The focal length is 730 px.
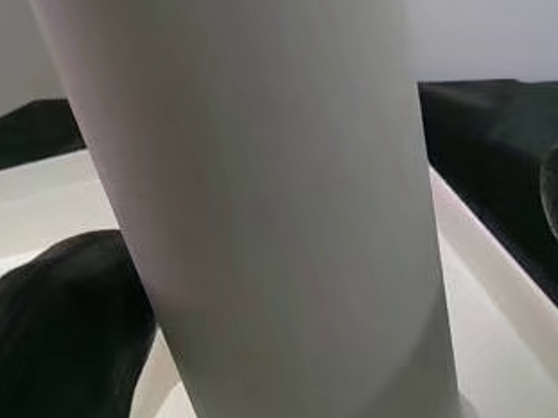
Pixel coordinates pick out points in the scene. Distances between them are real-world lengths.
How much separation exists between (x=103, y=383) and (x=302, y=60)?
0.039 metres

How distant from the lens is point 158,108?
0.067 m

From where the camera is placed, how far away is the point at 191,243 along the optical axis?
7.5cm

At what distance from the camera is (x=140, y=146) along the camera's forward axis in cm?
7.1

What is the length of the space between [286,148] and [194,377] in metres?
0.037

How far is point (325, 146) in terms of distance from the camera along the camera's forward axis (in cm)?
7.0

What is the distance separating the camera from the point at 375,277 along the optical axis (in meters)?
0.078

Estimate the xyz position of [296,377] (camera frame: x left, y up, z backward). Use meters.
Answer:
(-0.002, -0.018, -0.082)

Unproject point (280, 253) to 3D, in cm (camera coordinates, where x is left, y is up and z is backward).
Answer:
(0.0, -0.4, -7.4)

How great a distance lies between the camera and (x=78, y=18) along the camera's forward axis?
0.066 m

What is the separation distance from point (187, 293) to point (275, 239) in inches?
0.52

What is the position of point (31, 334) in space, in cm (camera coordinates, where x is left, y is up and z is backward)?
(2.4, -1.2, -7.3)

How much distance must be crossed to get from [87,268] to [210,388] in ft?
0.069

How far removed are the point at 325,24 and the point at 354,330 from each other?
33 millimetres

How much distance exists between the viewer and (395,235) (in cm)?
7.8

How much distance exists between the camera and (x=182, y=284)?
0.260ft

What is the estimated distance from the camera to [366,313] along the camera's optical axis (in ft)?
0.259
